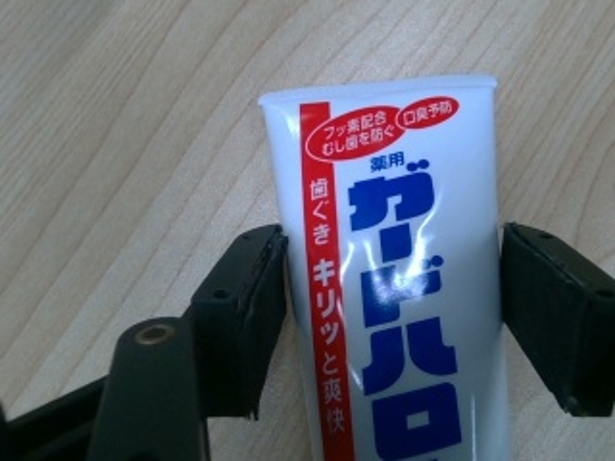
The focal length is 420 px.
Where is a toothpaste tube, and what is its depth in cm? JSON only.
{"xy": [383, 146], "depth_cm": 10.0}
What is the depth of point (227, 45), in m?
0.117
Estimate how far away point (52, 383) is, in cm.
11.6
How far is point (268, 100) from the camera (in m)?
0.108
